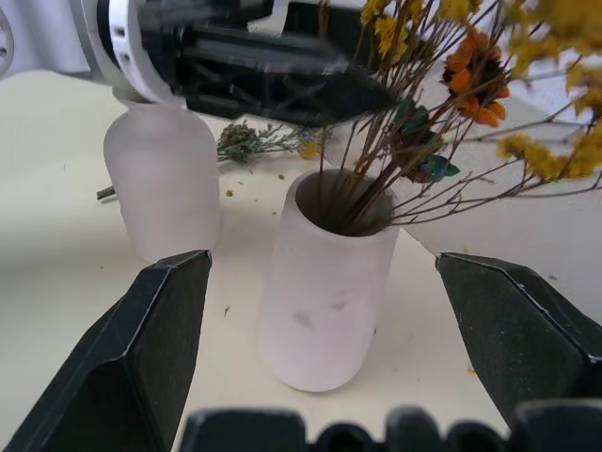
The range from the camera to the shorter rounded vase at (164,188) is 24.0 centimeters.
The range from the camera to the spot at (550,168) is 12.7 centimeters.
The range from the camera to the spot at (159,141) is 22.5 centimeters.
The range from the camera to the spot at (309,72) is 12.0 centimeters.
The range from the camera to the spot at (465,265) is 9.1 centimeters.
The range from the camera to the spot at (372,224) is 18.8 centimeters.
